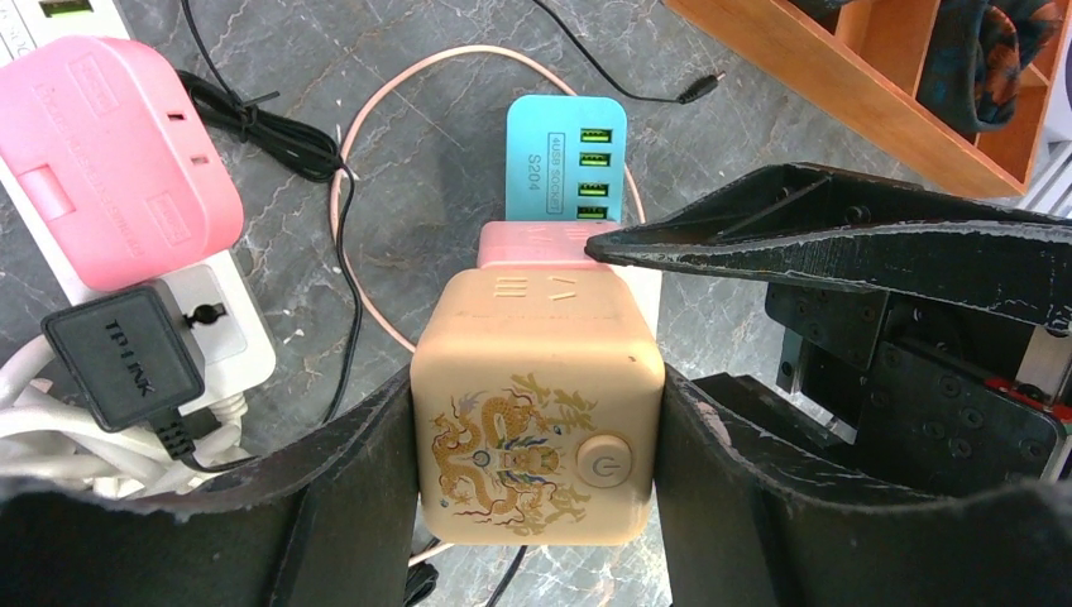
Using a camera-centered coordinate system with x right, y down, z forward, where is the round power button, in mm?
(14, 34, 123)
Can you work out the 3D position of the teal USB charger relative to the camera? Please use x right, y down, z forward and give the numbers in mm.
(8, -70, 217)
